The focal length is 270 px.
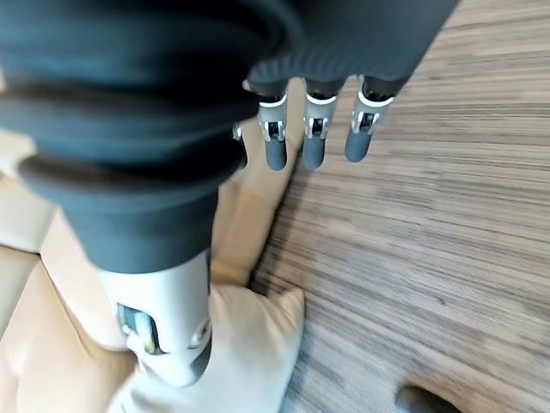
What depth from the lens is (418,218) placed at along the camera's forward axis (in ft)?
1.965

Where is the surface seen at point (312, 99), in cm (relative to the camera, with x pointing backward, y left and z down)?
(-13.3, -2.4, -5.9)

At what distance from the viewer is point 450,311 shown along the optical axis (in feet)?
1.705

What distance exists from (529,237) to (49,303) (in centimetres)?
104.0

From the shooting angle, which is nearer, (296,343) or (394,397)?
(394,397)

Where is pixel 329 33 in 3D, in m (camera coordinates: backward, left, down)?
(-0.066, -0.016, -0.045)

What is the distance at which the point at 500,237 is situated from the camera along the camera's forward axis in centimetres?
50.7

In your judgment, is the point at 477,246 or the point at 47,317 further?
the point at 47,317

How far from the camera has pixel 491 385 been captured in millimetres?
454

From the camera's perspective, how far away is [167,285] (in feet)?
0.202

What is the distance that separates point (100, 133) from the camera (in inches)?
1.75

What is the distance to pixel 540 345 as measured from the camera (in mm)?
433

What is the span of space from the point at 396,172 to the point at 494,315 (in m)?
0.345

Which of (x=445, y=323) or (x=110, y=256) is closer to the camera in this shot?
(x=110, y=256)

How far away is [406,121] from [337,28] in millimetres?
730

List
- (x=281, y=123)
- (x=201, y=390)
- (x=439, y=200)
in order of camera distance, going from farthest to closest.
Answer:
1. (x=439, y=200)
2. (x=201, y=390)
3. (x=281, y=123)

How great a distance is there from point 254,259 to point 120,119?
2.363ft

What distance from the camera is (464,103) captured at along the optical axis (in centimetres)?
61.6

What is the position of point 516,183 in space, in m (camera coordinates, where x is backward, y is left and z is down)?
(-0.517, -0.486, -0.068)

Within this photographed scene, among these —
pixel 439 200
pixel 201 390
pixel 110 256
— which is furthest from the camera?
pixel 439 200

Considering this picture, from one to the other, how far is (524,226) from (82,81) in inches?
26.60

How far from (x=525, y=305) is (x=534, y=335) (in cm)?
4.9

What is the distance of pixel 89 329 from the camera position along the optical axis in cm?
54.2
